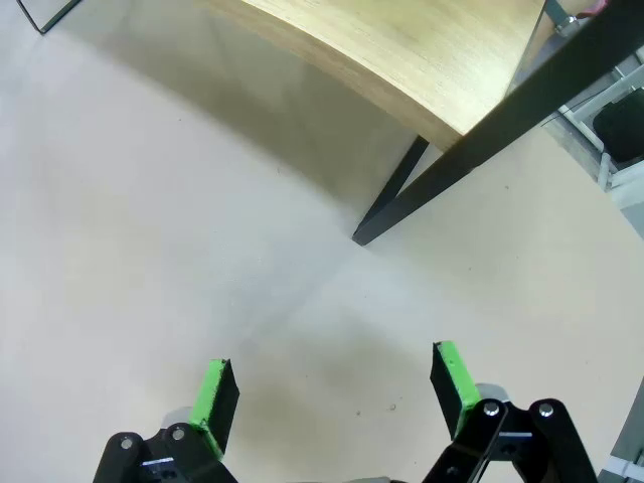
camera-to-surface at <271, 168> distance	25.6 cm.
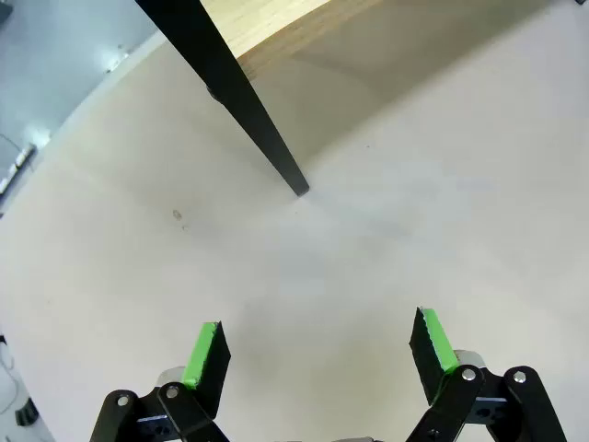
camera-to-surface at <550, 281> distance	21.0 cm.
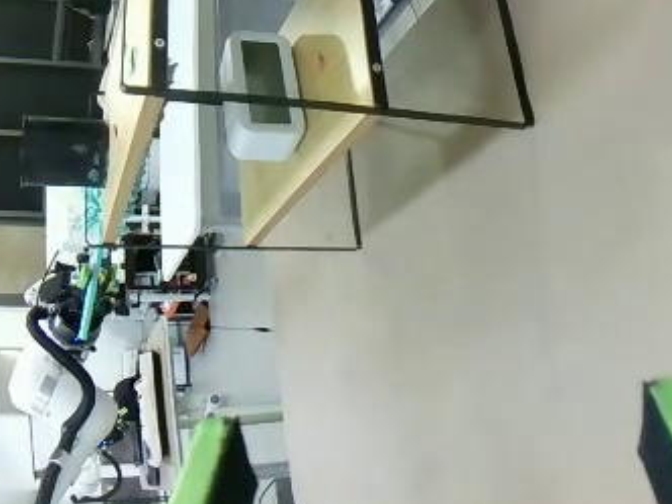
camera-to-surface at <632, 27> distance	54.5 cm.
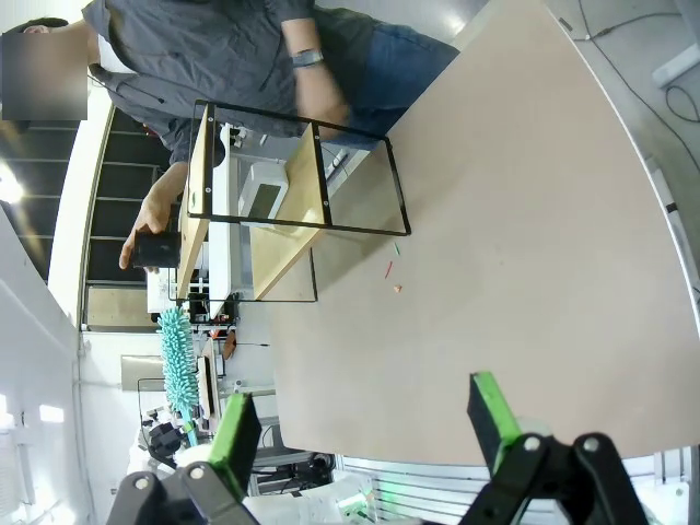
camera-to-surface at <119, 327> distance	404.5 cm.
